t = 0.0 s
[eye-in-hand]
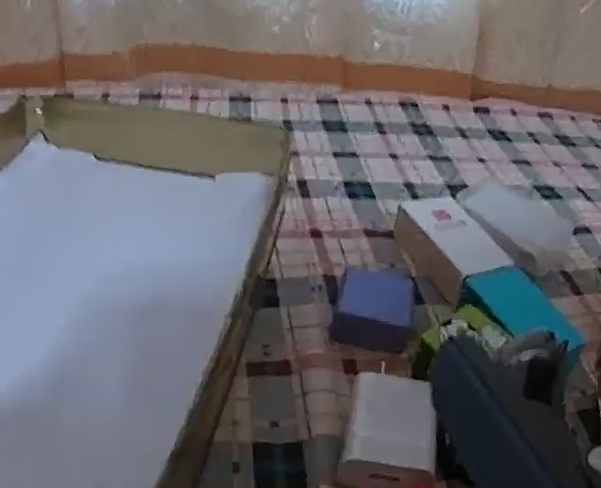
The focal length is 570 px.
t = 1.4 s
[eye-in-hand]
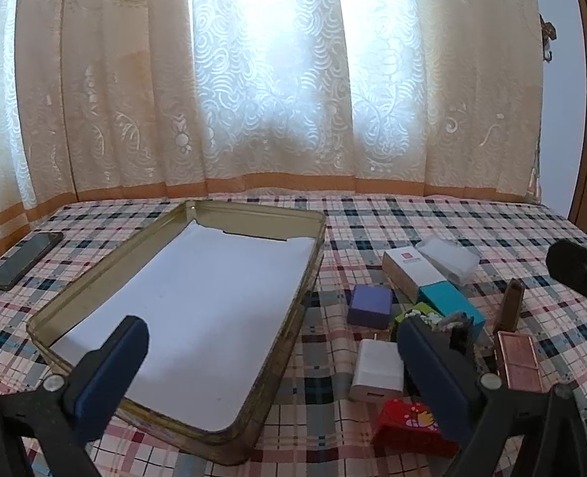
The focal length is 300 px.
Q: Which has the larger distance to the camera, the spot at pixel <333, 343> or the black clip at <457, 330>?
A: spot at pixel <333, 343>
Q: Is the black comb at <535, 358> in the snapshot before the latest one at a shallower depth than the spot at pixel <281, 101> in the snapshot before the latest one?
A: yes
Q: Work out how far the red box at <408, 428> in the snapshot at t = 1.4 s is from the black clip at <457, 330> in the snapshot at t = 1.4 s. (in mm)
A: 70
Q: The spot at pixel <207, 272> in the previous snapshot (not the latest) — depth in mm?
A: 300
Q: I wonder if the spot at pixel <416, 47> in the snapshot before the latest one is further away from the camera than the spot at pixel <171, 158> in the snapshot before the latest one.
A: yes
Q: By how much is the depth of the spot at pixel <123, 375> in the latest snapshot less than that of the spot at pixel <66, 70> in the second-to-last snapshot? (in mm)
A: 420
